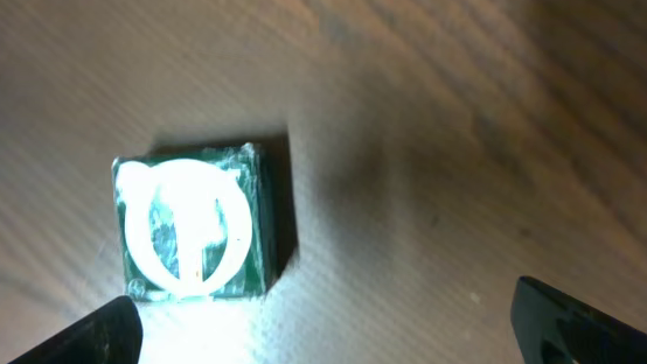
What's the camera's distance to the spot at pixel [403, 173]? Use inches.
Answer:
I'd estimate 6.6 in.
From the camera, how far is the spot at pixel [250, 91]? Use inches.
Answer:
About 6.8 in.
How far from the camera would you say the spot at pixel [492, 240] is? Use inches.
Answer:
The depth is 6.5 in.
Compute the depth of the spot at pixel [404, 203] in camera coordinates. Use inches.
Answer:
6.6 in.
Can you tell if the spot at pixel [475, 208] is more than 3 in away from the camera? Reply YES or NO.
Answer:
YES.
